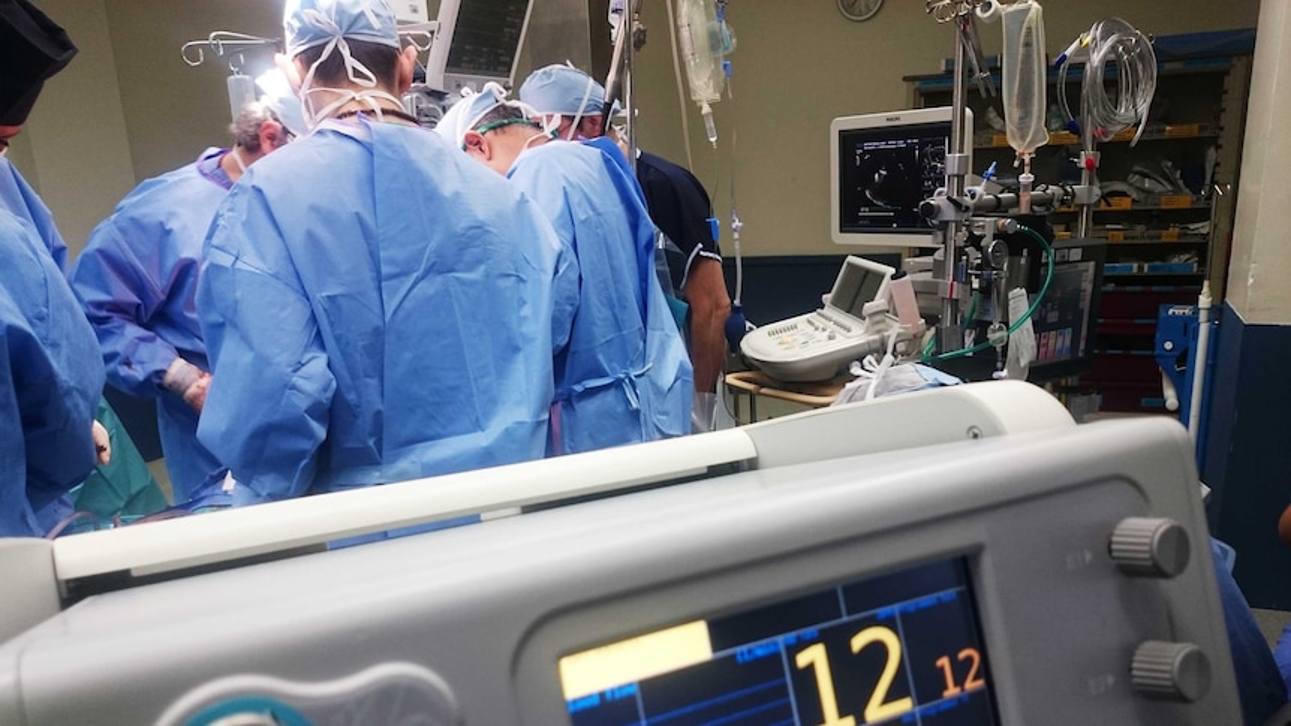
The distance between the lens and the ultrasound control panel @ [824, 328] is 10 ft.
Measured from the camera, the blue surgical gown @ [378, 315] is 6 ft away.
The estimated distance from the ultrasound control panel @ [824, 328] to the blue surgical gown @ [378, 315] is 5 ft.
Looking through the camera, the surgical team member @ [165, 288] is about 8 ft away.
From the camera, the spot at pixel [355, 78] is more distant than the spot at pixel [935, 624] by 3 ft.
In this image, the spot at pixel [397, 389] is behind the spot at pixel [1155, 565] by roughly 2 ft.
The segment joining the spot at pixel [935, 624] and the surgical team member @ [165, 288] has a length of 6 ft.
